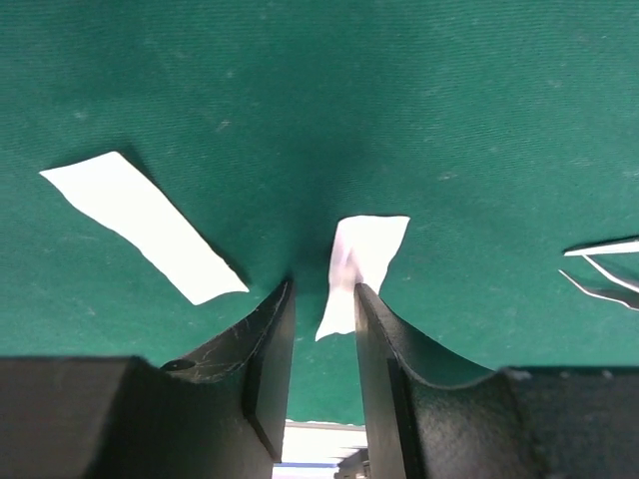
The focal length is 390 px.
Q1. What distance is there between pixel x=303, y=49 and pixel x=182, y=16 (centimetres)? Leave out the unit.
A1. 2.5

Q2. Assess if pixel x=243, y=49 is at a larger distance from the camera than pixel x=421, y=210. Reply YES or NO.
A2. NO

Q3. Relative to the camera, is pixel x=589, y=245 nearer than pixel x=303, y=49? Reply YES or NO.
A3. NO

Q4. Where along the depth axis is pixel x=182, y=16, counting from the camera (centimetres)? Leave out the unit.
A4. 7.8

